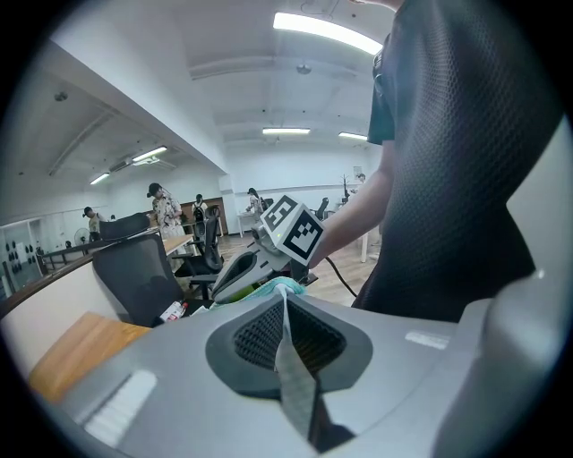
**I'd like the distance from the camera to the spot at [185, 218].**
The distance between the lens and the spot at [185, 218] is 3.37 m.

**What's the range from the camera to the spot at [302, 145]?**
The spot at [302, 145] sits 3.90 m from the camera.

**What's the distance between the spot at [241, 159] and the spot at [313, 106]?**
The Euclidean distance from the spot at [241, 159] to the spot at [313, 106] measures 2.49 m.

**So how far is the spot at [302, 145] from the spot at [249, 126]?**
A string stretched from the spot at [302, 145] to the spot at [249, 126] would measure 1.74 m.

